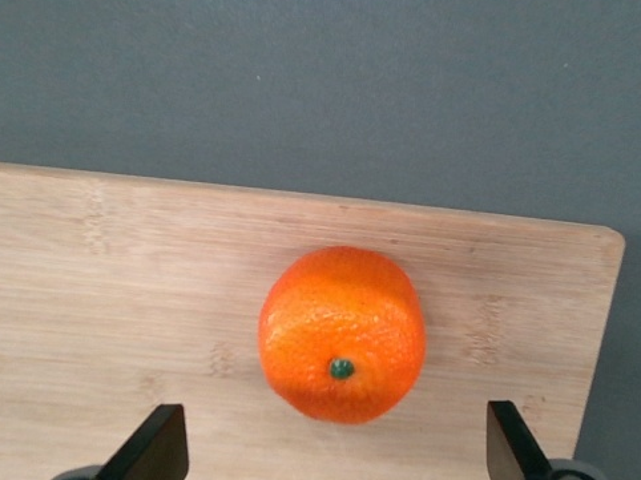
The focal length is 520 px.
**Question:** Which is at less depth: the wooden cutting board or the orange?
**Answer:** the orange

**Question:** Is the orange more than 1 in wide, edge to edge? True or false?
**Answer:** true

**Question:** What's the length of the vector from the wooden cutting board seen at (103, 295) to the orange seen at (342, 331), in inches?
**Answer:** ~5.0 in

